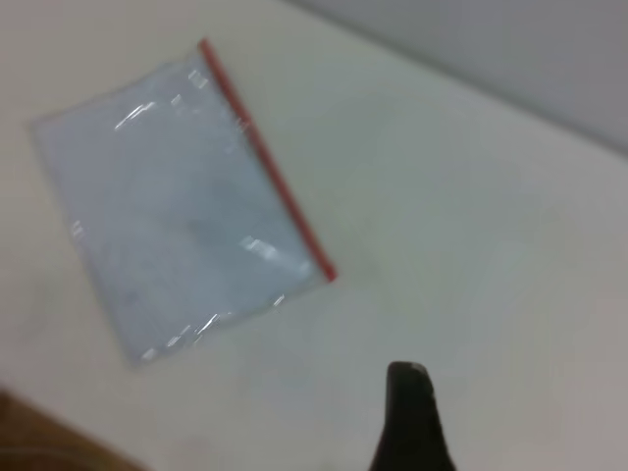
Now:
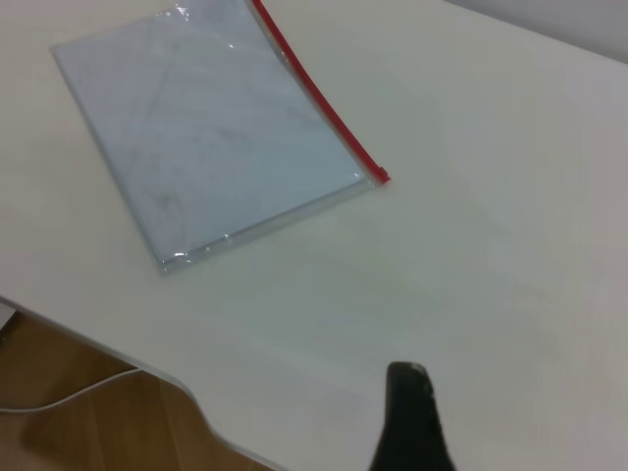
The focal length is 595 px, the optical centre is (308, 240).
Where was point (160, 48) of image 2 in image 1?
[136, 129]
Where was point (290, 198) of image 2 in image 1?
[247, 298]
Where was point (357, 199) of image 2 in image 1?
[306, 300]
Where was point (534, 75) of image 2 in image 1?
[490, 161]
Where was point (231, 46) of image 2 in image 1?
[202, 127]
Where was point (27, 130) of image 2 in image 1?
[14, 223]
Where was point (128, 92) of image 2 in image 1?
[105, 181]
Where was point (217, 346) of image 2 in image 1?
[174, 445]
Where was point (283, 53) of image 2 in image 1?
[251, 135]
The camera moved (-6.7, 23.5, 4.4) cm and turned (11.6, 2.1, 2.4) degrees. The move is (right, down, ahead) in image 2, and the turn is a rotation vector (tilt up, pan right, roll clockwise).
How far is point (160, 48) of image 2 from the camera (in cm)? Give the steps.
Match in image 1: (136, 129)
Lens distortion: small
Without the rotation = (136, 129) rotated by (-11.6, -2.1, -2.4) degrees = (113, 258)
Disparity in y = 258 − 48 = 210 px
Pixels from centre = 258 − 240 = 18 px
Depth = (focal length × move down − pixels from centre × move ahead) ÷ disparity = (595 × 23.5 − 18 × 4.4) ÷ 210 = (13982.5 − 79.2) ÷ 210 = 13903.3 ÷ 210 = 66.2 cm
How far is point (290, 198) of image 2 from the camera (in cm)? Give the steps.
Match in image 1: (247, 298)
Lens distortion: small
Without the rotation = (247, 298) rotated by (-11.6, -2.1, -2.4) degrees = (227, 428)
Disparity in y = 428 − 198 = 230 px
Pixels from centre = 428 − 240 = 188 px
Depth = (focal length × move down − pixels from centre × move ahead) ÷ disparity = (595 × 23.5 − 188 × 4.4) ÷ 230 = (13982.5 − 827.2) ÷ 230 = 13155.3 ÷ 230 = 57.2 cm
